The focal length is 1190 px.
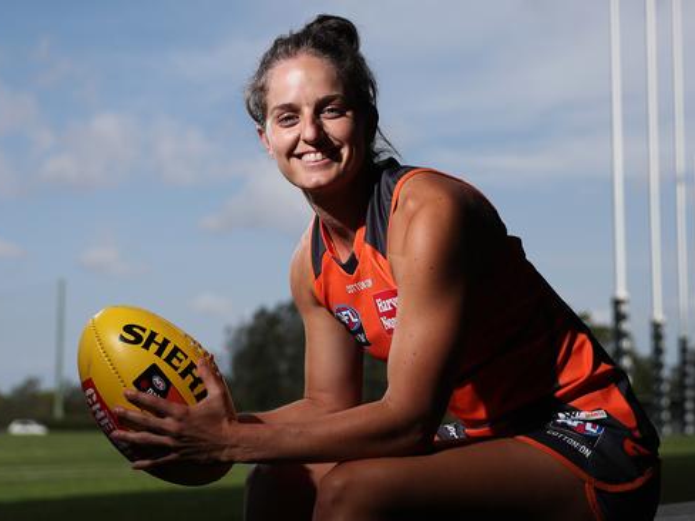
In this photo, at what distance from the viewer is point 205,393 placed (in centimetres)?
217

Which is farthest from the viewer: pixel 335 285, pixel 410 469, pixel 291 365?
pixel 291 365

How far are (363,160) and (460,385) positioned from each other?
0.43m

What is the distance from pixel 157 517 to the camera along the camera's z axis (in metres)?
6.94

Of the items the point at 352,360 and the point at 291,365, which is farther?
the point at 291,365

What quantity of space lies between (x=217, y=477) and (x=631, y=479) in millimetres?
736

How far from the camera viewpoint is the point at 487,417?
2.07m

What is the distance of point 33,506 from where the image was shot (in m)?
8.21

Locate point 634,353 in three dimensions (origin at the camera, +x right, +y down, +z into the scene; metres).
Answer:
(14.89, 4.84, 61.29)

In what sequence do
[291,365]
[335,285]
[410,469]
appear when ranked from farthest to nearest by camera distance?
[291,365]
[335,285]
[410,469]

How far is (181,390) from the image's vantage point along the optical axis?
212cm

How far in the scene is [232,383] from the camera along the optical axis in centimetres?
4938

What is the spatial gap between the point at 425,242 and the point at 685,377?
84.3 ft

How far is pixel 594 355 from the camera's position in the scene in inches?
81.2

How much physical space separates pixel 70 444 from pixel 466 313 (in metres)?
23.2

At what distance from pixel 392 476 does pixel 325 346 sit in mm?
597

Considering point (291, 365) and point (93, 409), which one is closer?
point (93, 409)

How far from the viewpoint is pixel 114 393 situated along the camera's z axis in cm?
217

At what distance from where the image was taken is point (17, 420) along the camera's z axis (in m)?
65.5

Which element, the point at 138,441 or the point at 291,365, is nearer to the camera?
the point at 138,441

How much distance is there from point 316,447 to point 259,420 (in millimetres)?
420

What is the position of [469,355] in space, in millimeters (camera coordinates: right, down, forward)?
(207, 161, 2011)

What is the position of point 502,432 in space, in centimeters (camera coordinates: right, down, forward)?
(27, 30, 204)
